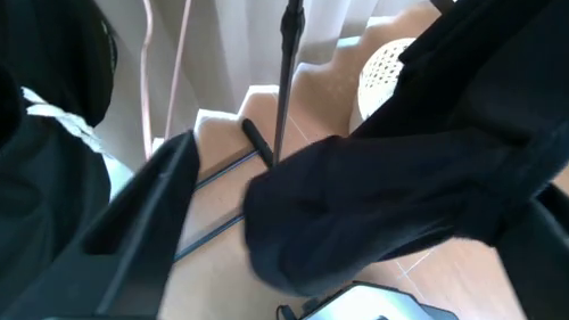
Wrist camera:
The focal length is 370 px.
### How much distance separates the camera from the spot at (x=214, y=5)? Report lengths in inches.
30.1 in.

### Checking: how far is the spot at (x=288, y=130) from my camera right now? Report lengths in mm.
1345 mm.

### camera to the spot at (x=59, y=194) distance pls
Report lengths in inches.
18.6 in.

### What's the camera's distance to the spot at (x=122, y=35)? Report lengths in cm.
68.5 cm.

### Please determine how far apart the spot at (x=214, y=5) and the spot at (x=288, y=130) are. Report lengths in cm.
63.7 cm.

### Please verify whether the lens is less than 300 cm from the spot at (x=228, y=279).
Yes.

